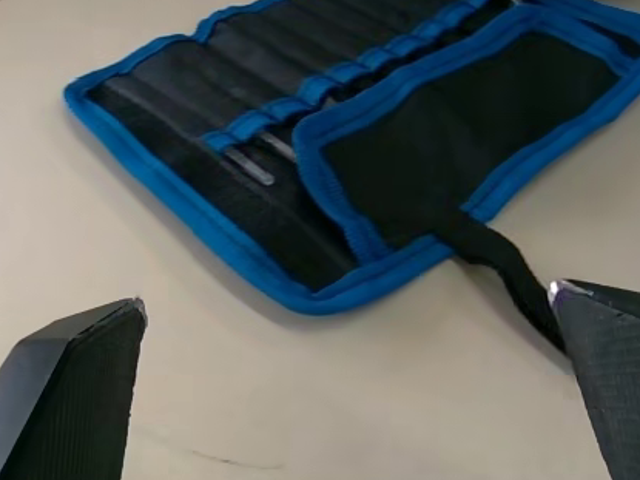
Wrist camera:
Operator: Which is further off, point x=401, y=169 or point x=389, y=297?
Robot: Point x=401, y=169
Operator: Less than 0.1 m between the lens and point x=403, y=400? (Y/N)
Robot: N
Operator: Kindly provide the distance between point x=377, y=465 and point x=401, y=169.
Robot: ~0.103 m
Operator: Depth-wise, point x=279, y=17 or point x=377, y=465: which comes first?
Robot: Point x=377, y=465
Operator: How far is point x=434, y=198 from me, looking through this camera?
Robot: ~0.207 m
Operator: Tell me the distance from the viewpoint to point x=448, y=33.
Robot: ~0.269 m
